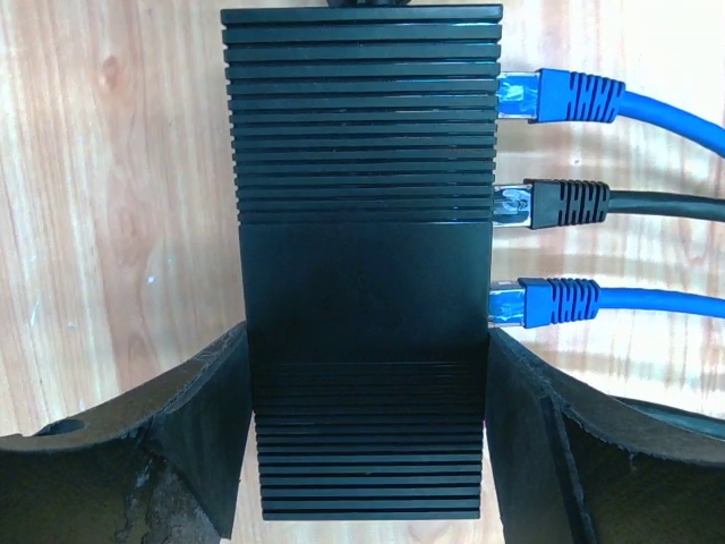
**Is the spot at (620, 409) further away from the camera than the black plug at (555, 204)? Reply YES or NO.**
NO

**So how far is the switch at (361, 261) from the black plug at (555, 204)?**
5.6 cm

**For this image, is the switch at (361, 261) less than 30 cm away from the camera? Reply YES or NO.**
YES

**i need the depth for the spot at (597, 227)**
16.1 cm

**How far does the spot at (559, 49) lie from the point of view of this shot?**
15.1 cm

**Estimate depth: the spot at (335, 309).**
12.8 cm

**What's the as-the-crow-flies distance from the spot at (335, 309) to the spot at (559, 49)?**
10.7 cm

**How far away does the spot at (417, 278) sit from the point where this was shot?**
12.6 cm

